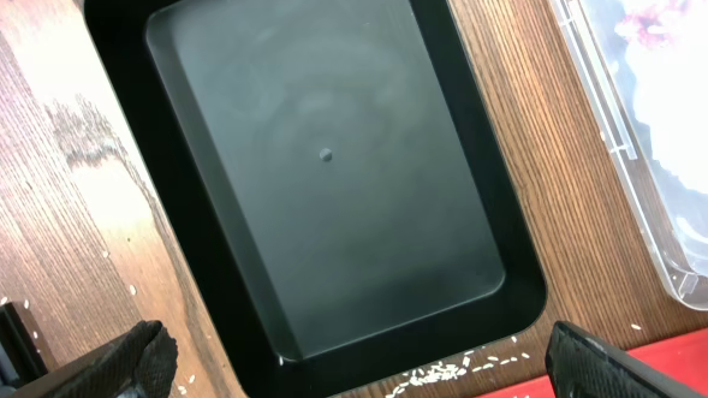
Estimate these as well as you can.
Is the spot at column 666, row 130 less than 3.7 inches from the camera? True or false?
false
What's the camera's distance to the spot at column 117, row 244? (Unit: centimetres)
about 27.0 centimetres
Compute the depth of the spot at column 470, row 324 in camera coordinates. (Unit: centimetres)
about 24.5 centimetres
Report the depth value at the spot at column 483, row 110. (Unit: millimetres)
about 213 millimetres
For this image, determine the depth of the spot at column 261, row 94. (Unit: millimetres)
about 254 millimetres
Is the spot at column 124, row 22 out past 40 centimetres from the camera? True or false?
false
